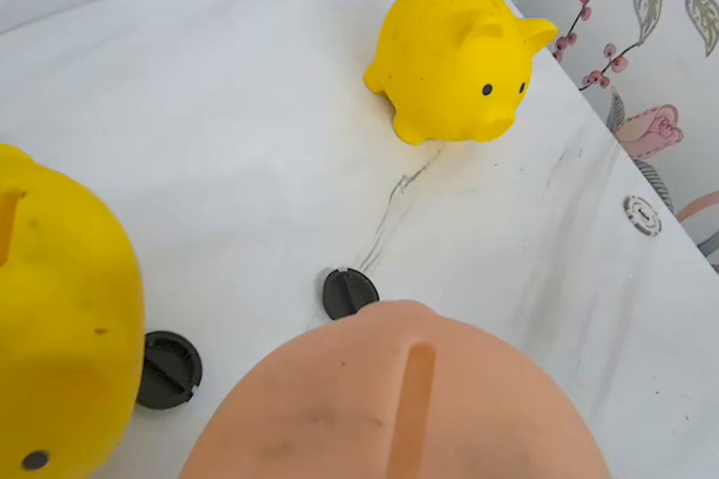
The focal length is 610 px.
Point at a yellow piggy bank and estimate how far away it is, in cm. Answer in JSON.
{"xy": [451, 69], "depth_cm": 39.1}
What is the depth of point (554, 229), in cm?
48.3
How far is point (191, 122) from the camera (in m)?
0.37
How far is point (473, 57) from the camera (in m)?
0.39
